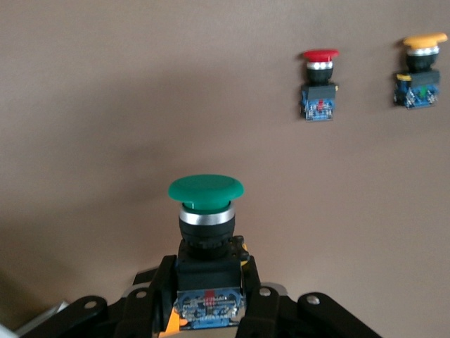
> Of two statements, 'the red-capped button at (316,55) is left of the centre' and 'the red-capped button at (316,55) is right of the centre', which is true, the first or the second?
the second
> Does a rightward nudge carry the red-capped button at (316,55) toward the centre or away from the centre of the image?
away from the centre
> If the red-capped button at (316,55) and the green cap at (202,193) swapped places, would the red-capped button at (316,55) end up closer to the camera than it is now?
yes
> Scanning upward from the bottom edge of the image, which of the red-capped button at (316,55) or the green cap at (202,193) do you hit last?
the red-capped button
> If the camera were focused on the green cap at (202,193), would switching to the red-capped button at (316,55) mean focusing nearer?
no
